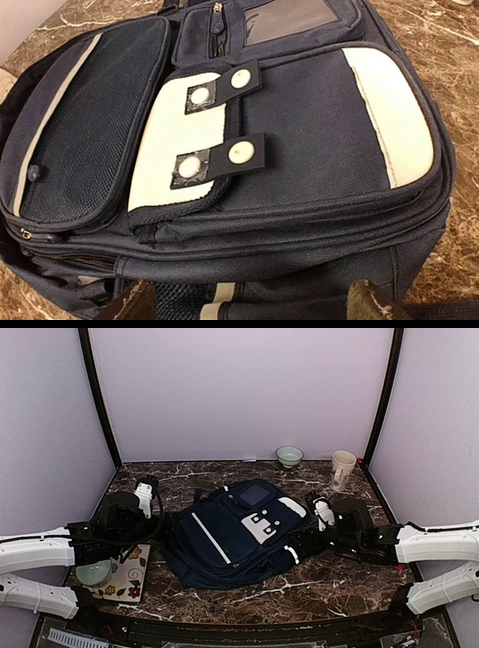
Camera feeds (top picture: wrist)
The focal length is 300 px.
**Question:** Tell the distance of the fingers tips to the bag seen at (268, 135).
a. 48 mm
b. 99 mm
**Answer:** b

